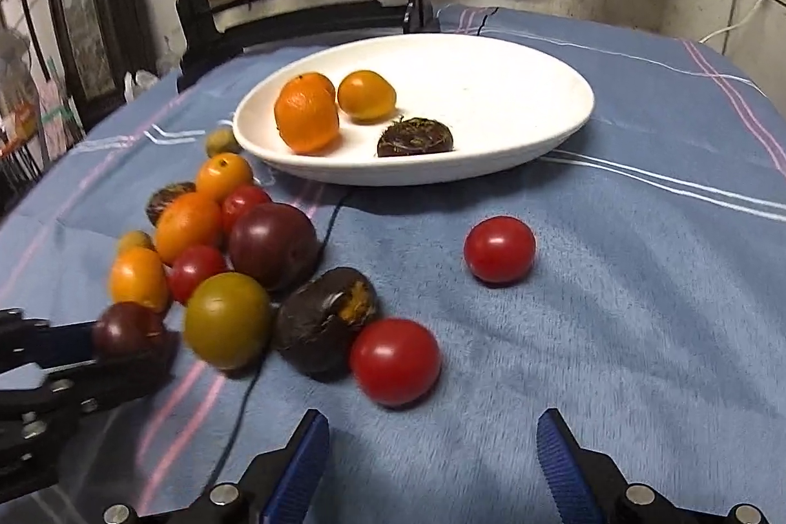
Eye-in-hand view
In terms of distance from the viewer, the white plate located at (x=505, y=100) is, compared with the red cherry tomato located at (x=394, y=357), farther.
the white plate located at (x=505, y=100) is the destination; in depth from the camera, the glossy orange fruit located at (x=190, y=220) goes farther
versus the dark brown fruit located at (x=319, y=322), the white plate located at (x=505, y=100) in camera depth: farther
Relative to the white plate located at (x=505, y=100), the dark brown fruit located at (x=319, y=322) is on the left in the image.
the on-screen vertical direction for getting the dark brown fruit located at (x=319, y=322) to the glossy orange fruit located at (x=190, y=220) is up
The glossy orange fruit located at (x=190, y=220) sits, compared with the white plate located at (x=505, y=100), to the left in the photo.
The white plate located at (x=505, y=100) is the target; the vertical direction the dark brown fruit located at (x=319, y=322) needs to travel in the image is up.
